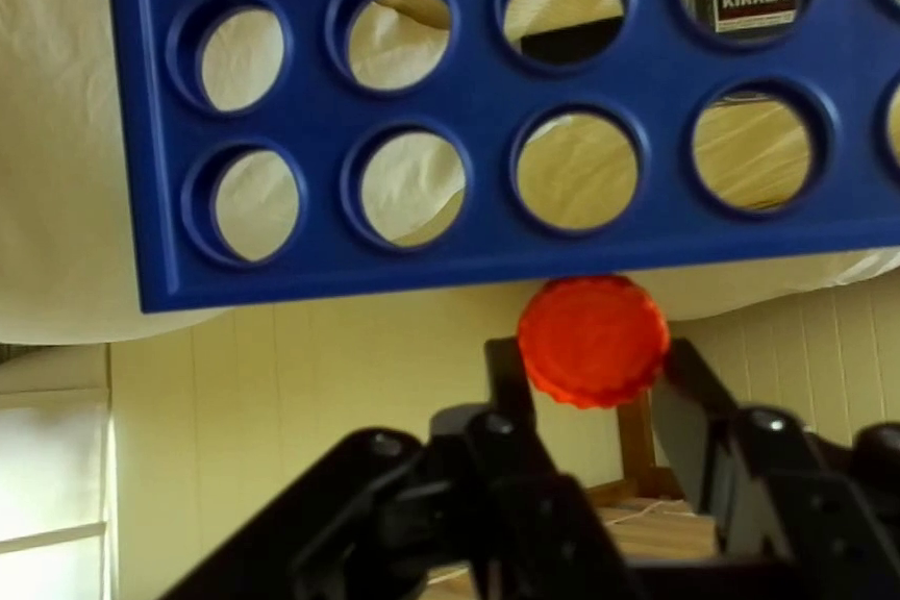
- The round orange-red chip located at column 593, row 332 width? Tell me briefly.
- Width-wise, the round orange-red chip located at column 593, row 332 comes in at 0.031 m.
